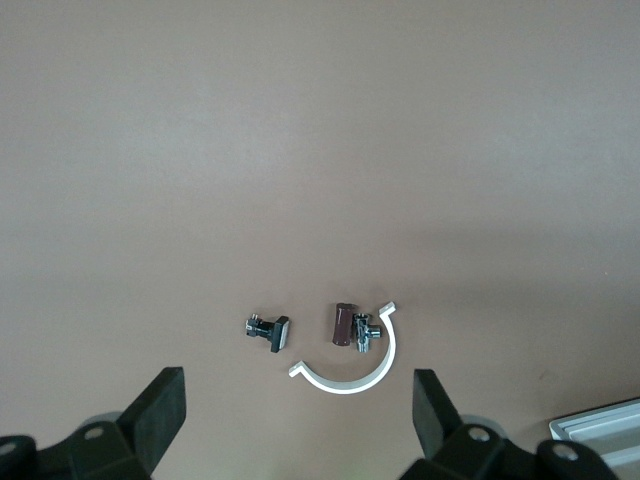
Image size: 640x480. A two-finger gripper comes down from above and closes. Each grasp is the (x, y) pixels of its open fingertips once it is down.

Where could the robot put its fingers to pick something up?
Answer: [[360, 370], [373, 388]]

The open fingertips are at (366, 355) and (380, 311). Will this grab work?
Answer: No

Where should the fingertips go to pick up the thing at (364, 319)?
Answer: [[347, 348], [363, 307]]

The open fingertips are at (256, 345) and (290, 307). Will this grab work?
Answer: Yes

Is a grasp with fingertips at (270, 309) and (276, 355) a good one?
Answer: Yes

